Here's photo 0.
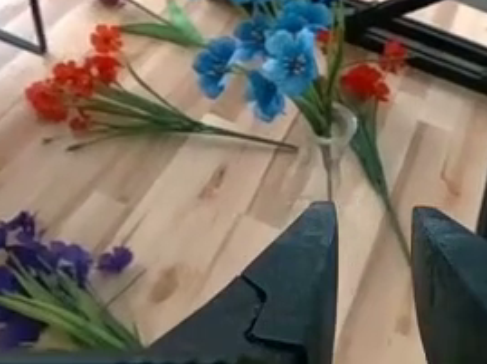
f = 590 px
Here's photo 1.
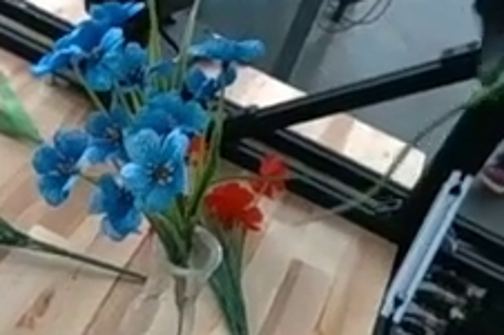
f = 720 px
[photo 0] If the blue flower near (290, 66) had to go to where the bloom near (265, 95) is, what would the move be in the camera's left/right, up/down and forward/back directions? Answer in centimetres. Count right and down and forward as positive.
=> -1.6, 1.4, 2.1
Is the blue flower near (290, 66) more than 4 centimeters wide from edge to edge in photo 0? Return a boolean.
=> false
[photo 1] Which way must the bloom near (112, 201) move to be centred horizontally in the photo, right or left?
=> right
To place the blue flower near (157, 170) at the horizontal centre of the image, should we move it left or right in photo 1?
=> right
